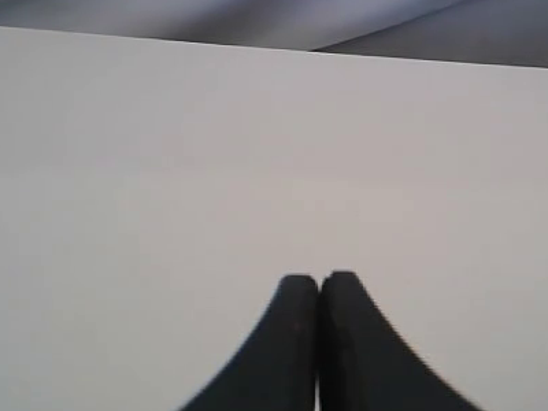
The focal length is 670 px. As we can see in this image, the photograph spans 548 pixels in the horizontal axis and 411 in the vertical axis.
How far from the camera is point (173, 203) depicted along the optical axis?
1.521ft

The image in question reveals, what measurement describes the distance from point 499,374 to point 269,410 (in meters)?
0.303

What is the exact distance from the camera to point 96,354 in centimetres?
35.7

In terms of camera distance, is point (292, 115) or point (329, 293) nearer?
point (329, 293)

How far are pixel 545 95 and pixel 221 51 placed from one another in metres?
0.317

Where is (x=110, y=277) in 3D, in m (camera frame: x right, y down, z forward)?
(-0.095, 0.041, 0.403)

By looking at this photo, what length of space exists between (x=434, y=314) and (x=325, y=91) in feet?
0.933

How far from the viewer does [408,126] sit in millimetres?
556

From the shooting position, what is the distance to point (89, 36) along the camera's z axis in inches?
27.47

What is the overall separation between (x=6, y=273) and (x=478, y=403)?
10.67 inches

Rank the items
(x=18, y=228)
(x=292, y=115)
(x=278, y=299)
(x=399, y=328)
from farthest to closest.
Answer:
(x=292, y=115) → (x=18, y=228) → (x=399, y=328) → (x=278, y=299)

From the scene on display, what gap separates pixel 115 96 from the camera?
1.931 ft

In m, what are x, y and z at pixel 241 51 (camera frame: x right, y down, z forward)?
(-0.033, -0.156, 0.678)

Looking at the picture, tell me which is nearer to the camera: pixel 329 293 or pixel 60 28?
pixel 329 293

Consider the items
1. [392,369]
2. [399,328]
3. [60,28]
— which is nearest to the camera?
[392,369]

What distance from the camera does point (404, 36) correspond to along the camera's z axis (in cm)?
92.0

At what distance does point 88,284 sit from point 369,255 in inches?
6.60

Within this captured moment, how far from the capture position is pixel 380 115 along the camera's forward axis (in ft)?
1.873

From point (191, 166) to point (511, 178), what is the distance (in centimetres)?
23.9

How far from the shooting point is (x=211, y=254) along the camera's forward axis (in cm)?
42.1

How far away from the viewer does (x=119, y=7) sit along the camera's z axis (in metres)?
0.920

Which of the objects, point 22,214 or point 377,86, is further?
point 377,86

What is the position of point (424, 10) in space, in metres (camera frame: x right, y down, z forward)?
(0.203, -0.265, 0.894)
